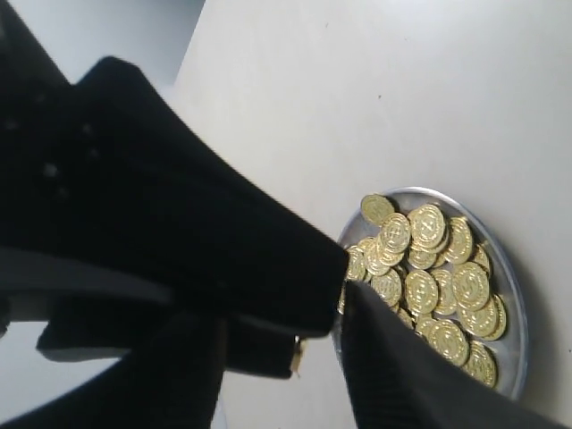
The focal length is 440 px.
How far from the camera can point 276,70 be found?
0.616 meters

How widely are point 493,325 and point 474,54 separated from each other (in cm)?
20.1

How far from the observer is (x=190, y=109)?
37.13 inches

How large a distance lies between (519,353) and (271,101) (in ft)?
1.463

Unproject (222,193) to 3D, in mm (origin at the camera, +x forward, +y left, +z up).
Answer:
(95, 13, 0)

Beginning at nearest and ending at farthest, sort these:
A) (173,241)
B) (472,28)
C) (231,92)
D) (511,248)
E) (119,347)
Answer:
(173,241) < (119,347) < (511,248) < (472,28) < (231,92)

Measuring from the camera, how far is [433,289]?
1.153ft

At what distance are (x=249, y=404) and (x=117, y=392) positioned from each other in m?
0.602

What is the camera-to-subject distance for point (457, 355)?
325 mm

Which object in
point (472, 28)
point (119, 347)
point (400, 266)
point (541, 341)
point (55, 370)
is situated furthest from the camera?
point (55, 370)

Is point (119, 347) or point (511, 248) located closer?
point (119, 347)

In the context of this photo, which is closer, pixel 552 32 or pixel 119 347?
pixel 119 347

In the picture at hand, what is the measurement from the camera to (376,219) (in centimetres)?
40.2

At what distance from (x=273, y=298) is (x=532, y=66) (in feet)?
0.938

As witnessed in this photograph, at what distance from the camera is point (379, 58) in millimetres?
433

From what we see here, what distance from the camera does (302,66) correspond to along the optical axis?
55.8cm

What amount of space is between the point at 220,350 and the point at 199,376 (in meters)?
0.020

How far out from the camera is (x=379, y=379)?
8.3 cm

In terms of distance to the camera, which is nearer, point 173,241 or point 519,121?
point 173,241

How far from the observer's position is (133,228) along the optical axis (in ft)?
0.288

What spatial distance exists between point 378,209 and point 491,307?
12.6 centimetres

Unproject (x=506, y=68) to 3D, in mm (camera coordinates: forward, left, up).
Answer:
(316, -158, 90)

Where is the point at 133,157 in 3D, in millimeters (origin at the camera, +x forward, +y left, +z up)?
(89, 30, 7)
